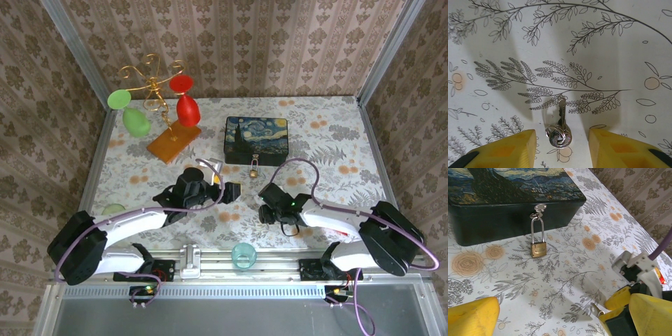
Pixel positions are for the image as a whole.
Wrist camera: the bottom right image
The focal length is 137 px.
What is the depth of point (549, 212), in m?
0.255
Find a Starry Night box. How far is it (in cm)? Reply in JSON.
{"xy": [514, 189], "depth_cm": 20.8}
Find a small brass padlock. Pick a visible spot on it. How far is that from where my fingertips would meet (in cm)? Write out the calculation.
Where the fingertips would meet: pixel (563, 302), depth ≈ 9.4 cm
Small brass padlock: pixel (537, 249), depth ≈ 25.1 cm
Ahead = object depth - fingertip depth = 25.1 - 9.4 = 15.7 cm
Right of the fingertips ≈ -4.5 cm
Down from the fingertips ≈ -4.0 cm
Straight-line distance = √(ahead² + right² + down²) = √(15.7² + (-4.5)² + (-4.0)²) = 16.8 cm
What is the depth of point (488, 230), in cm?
21.1
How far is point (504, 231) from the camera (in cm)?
23.4
